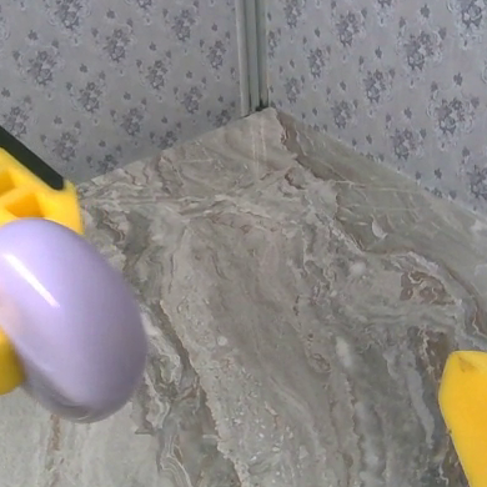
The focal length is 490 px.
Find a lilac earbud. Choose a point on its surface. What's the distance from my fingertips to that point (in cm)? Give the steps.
Where the fingertips would meet: at (201, 380), depth ≈ 9.3 cm
Lilac earbud: at (65, 307), depth ≈ 9.5 cm
Forward = object depth - fingertip depth = 9.5 - 9.3 = 0.2 cm
Right of the fingertips ≈ -2.7 cm
Down from the fingertips ≈ -1.3 cm
Total distance = √(forward² + right² + down²) = √(0.2² + (-2.7)² + (-1.3)²) = 3.0 cm
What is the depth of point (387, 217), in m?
0.594
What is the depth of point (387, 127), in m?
0.673
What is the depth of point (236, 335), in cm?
48.1
